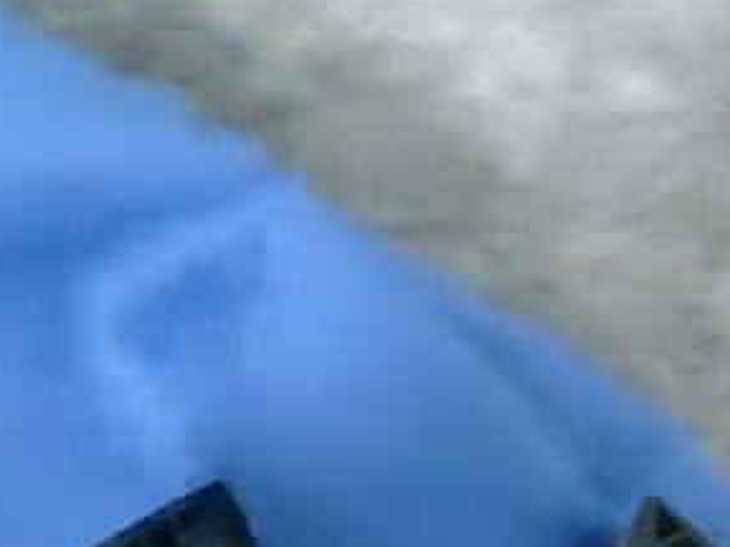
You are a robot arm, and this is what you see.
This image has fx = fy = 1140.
Input: Does the camera see point (128, 492) from a shorter distance than point (718, 454)?
(a) No (b) Yes
Output: b
Input: How much farther away does point (683, 241) sit than point (1, 426)?
(a) 52 mm (b) 27 mm (c) 14 mm
Output: b
Input: So how far away from us is point (708, 322) in this picture?
(a) 633 mm (b) 156 mm (c) 77 mm (d) 314 mm
Output: b
Input: what is distance of point (584, 105) to the camera
(a) 289 mm (b) 150 mm
Output: b
